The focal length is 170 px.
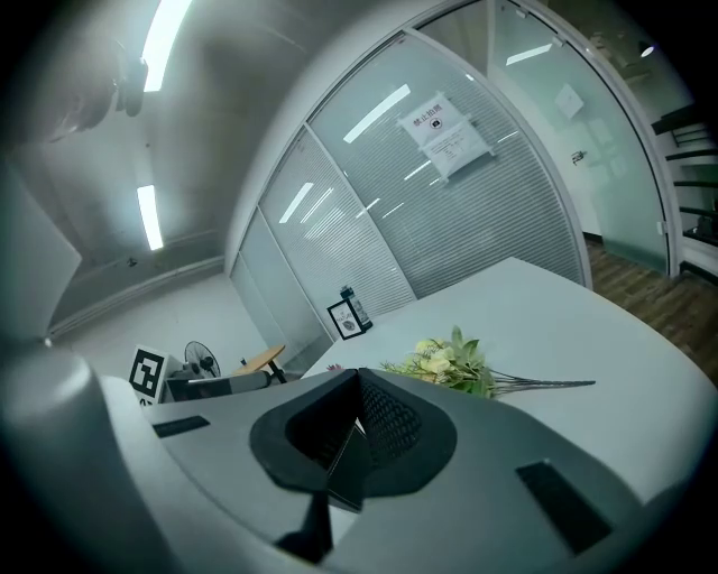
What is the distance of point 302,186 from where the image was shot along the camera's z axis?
1357 millimetres

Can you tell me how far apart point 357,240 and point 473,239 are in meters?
0.788

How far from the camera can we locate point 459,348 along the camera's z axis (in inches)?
10.85

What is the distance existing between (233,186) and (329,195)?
1.920 meters

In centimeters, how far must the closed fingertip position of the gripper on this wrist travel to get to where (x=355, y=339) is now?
77.1

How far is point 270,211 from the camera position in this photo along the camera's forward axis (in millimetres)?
1704

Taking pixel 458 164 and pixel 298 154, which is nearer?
pixel 458 164

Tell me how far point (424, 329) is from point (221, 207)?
343.6 cm

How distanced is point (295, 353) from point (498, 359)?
2.811 metres

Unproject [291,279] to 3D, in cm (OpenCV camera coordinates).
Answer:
(-79.2, -7.3, 189.6)

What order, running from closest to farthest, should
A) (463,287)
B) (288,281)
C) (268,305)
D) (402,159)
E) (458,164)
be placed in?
(463,287) < (458,164) < (402,159) < (288,281) < (268,305)

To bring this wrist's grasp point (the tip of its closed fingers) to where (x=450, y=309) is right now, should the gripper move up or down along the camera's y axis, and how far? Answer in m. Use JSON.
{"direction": "down", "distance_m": 0.033}

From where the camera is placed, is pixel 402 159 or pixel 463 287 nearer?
pixel 463 287

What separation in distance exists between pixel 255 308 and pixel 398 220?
117.46 inches

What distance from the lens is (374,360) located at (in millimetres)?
540

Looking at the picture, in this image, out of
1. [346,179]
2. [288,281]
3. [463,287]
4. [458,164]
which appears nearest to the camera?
[463,287]

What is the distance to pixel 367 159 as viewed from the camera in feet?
3.254

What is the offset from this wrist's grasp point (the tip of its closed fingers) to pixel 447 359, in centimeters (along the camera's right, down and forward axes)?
(16.4, 7.8, 16.2)

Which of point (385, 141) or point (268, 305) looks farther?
point (268, 305)

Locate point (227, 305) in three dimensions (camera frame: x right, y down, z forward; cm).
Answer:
(-274.5, 40.8, 300.1)

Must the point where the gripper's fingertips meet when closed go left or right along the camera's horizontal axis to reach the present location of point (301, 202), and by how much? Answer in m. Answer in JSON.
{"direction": "left", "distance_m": 0.523}

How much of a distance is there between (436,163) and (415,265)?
64.3 centimetres

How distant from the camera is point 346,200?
118.0cm

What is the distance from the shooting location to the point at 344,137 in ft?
3.279

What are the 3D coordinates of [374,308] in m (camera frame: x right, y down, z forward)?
(0.124, 0.190, 1.384)

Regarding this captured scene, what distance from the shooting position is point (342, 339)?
939 mm

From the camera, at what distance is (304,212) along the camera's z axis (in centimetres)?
144.2
